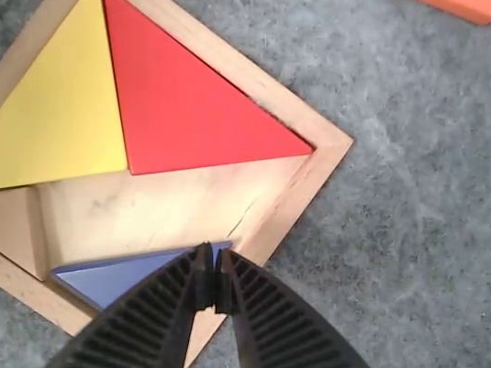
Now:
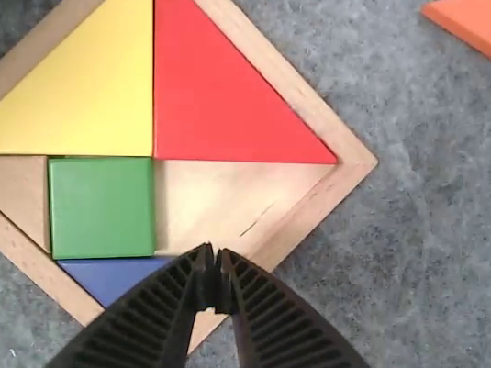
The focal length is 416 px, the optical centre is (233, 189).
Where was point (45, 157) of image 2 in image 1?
[25, 187]
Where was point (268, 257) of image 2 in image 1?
[258, 252]
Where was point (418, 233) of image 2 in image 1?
[408, 205]
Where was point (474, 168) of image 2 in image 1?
[456, 130]
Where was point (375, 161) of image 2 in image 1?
[351, 140]
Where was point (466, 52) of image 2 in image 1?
[430, 13]
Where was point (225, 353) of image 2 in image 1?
[232, 353]
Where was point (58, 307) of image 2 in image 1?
[61, 330]
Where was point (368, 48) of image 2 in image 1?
[326, 27]
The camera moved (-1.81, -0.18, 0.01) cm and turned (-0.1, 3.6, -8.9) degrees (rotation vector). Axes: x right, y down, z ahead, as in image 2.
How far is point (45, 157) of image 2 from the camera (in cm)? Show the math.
Same point in image 1: (25, 187)
Lens distortion: small
Without the rotation = (25, 187) rotated by (0.1, -3.6, 8.9) degrees = (-6, 151)
Shift in x = -6 - 45 = -51 px
Pixels from centre = -6 - 233 = -239 px
Depth = (focal length × move right - pixels from centre × move ahead) / shift = (416 × (-1.81) - (-239) × 0.01) / (-51) = (-752.96 - (-2.39)) / (-51) = -750.57 / (-51) = 14.7 cm
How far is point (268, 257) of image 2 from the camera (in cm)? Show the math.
Same point in image 1: (258, 252)
Lens distortion: small
Without the rotation = (258, 252) rotated by (0.1, -3.6, 8.9) degrees = (222, 252)
Shift in x = 222 - 268 = -46 px
Pixels from centre = 222 - 233 = -11 px
Depth = (focal length × move right - pixels from centre × move ahead) / shift = (416 × (-1.81) - (-11) × 0.01) / (-46) = (-752.96 - (-0.11)) / (-46) = -752.85 / (-46) = 16.4 cm
